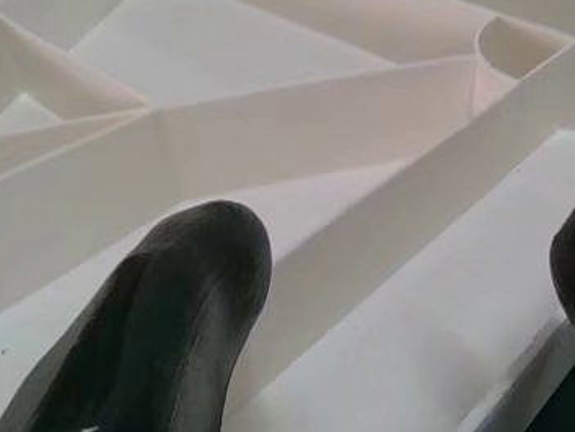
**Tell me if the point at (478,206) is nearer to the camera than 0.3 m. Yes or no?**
yes

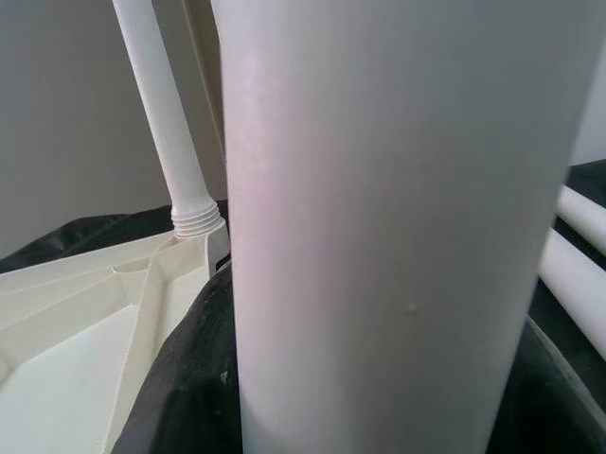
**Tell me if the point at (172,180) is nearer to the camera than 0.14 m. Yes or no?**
no

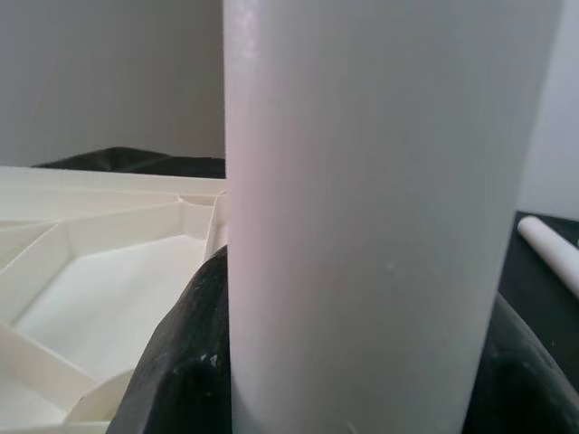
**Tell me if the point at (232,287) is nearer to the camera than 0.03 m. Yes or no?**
no

